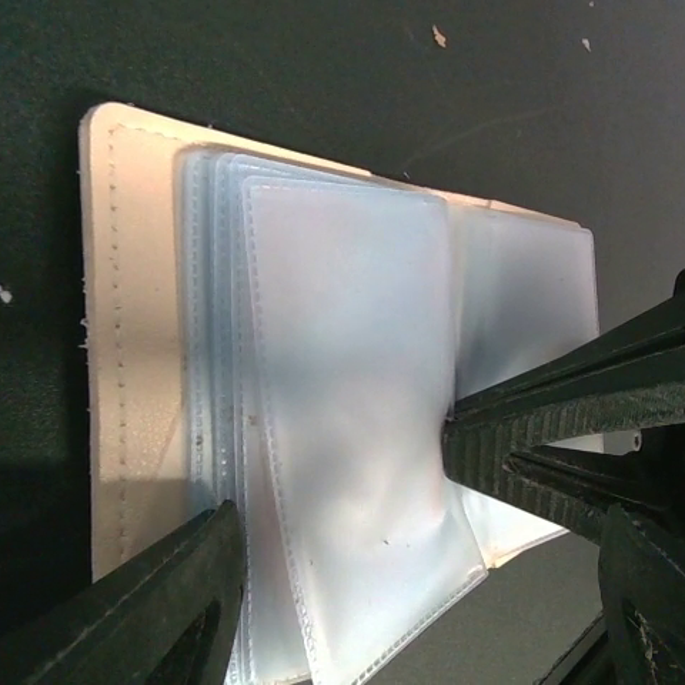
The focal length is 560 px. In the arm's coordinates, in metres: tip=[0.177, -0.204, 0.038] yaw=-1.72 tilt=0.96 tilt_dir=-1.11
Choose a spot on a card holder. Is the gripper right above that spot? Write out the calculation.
Card holder: pixel (126, 328)
Spot straight below the gripper: (334, 516)
Gap right in the image: about -0.039 m
Gap up in the image: about 0.036 m
Image right, in the arm's axes = (cos(yaw), sin(yaw)) = (cos(-1.72), sin(-1.72)) = (-0.149, -0.989)
Image up, in the arm's axes = (-sin(yaw), cos(yaw)) = (0.989, -0.149)
Move = gap right * image right + gap up * image up = -0.039 * (-0.149, -0.989) + 0.036 * (0.989, -0.149) = (0.041, 0.033) m
Goal = tip + move = (0.177, -0.204) + (0.041, 0.033) = (0.218, -0.171) m
Distance to move = sqrt(0.041^2 + 0.033^2) = 0.053 m
Lined up (within 0.02 m)? 0.053 >= 0.02, so no
